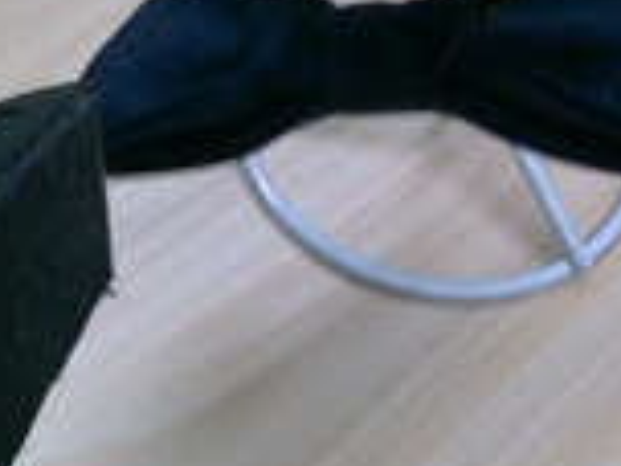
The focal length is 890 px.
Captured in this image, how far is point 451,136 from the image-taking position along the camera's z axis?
0.900 ft

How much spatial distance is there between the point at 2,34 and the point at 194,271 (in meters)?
0.101

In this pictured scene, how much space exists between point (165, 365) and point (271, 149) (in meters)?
0.071

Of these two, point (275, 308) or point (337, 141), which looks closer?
point (275, 308)

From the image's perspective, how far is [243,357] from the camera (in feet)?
0.794

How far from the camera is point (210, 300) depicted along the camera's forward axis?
0.248m

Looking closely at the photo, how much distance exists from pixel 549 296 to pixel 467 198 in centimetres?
3.8

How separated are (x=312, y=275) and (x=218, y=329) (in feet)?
0.097

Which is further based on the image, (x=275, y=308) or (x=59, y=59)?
(x=59, y=59)

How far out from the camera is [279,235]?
257 mm

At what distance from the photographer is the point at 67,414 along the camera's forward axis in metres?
0.233

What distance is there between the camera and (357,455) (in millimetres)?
233

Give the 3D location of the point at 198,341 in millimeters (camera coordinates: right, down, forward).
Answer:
(-29, 28, 243)

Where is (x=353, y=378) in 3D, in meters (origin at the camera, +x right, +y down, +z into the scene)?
(0.012, 0.038, 0.242)

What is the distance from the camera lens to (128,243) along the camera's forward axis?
0.253m

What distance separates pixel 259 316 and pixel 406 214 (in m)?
0.053

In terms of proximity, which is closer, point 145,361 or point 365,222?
point 145,361

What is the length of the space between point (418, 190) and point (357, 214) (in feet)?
0.068

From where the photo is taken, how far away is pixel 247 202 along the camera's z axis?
261 mm

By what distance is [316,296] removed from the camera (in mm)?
250

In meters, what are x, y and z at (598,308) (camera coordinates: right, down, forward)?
(0.083, 0.022, 0.254)
